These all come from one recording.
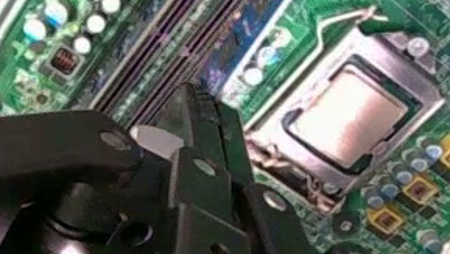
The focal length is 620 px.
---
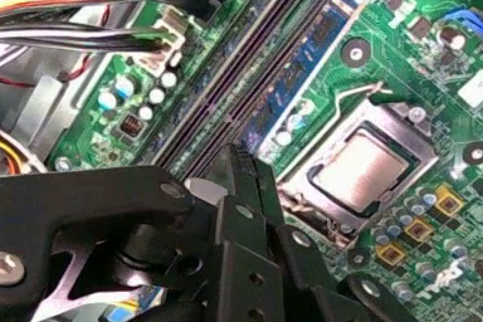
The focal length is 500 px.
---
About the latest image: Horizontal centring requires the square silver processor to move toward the left.
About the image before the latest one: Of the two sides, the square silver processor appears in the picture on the right.
